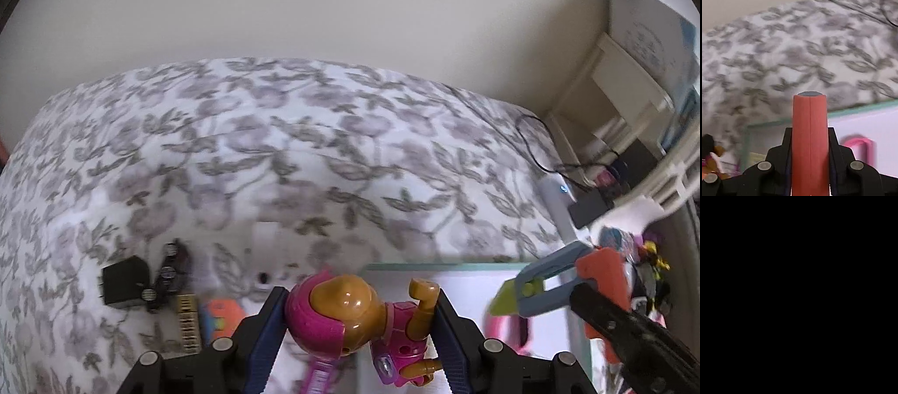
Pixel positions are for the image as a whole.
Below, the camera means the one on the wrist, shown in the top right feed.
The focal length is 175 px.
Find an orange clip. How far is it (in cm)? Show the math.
Location: (809, 143)
Opposite edges: (791, 149), (829, 149)
Apparent size = 829 - 791 = 38 px
Actual size ≈ 2.1 cm
Distance from the camera = focal length × actual size / apparent size = 175 × 2.1 / 38 = 9.7 cm
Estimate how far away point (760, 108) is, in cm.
30.4
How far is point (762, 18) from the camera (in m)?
0.445
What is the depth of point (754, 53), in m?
0.377
